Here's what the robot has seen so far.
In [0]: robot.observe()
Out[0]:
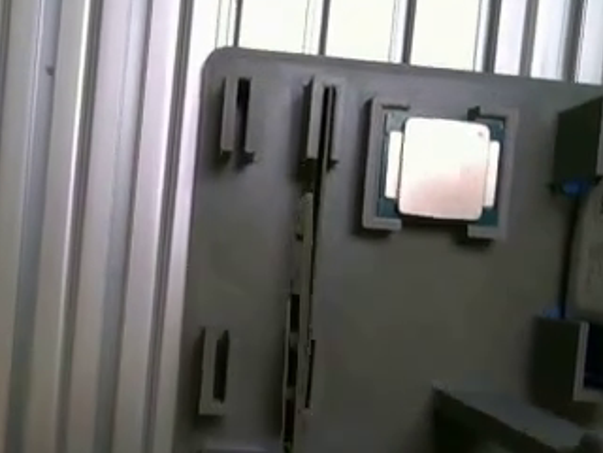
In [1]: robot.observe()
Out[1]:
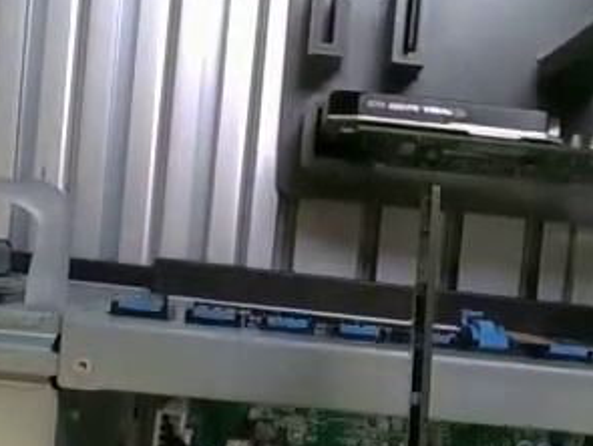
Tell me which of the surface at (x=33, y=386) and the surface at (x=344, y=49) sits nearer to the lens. the surface at (x=33, y=386)
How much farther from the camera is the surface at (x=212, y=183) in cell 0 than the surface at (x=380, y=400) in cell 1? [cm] 13.4 cm
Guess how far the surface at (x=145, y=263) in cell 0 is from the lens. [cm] 33.0 cm
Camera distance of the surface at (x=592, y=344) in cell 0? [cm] 32.2 cm
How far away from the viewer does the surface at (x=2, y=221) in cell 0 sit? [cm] 32.1 cm
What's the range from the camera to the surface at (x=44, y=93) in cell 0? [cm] 33.1 cm
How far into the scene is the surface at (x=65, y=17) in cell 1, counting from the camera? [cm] 37.1 cm
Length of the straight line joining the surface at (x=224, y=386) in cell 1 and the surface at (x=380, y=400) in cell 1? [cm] 4.0 cm
